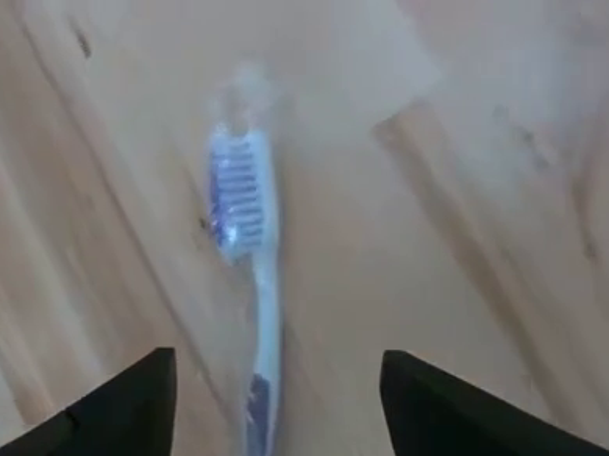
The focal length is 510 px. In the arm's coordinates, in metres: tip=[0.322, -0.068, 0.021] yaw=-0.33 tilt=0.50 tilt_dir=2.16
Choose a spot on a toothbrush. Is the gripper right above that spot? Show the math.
Toothbrush: at (242, 177)
Where the gripper would land: (318, 342)
Error right in the picture ~ -0.021 m
Error up in the picture ~ 0.045 m
Picture right, in the arm's axes = (cos(yaw), sin(yaw)) = (cos(-0.33), sin(-0.33)) = (0.946, -0.324)
Picture up, in the arm's axes = (-sin(yaw), cos(yaw)) = (0.324, 0.946)
Move = error right * picture right + error up * picture up = -0.021 * (0.946, -0.324) + 0.045 * (0.324, 0.946) = (-0.005, 0.049) m
Goal = tip + move = (0.322, -0.068) + (-0.005, 0.049) = (0.317, -0.019) m
Length of the move = sqrt((-0.005)**2 + 0.049**2) = 0.049 m
Lined up (within 0.02 m)? 0.049 >= 0.02, so no
